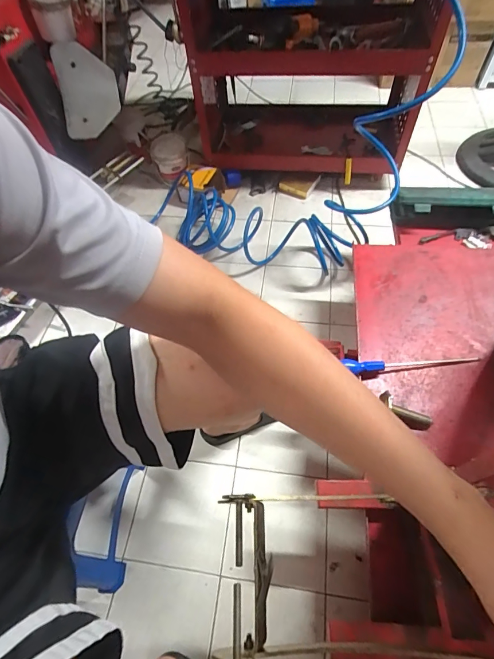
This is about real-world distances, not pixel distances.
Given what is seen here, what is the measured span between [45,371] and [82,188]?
260 mm

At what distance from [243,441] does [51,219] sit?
69.7 centimetres

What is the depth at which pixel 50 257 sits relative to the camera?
213 millimetres

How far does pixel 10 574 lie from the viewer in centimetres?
38.2

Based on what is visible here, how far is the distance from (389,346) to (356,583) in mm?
451

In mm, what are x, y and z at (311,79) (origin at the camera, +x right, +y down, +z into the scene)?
(258, -999, 1399)

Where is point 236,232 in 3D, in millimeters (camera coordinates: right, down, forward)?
(-32, -313, 1133)

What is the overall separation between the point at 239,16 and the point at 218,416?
1.165 m

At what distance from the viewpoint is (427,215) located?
0.831 m

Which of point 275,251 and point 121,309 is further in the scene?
point 275,251

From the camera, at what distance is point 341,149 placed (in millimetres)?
1146

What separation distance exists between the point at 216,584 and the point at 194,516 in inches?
4.93

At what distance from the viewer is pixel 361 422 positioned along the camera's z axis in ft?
0.839

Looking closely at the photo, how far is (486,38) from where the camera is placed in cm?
116.4

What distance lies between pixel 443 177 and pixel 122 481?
136.2 cm

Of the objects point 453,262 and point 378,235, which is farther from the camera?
point 378,235

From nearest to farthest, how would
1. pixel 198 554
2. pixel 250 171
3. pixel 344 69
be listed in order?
1. pixel 198 554
2. pixel 344 69
3. pixel 250 171

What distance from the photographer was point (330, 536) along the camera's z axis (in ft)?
2.263

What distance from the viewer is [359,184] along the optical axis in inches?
47.15

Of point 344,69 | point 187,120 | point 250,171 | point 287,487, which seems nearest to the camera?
point 287,487

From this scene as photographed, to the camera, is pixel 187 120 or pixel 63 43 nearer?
pixel 63 43

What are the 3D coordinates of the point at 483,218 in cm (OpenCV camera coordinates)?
(55.0, -25.8, 81.4)

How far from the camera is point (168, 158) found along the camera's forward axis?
1.164 m
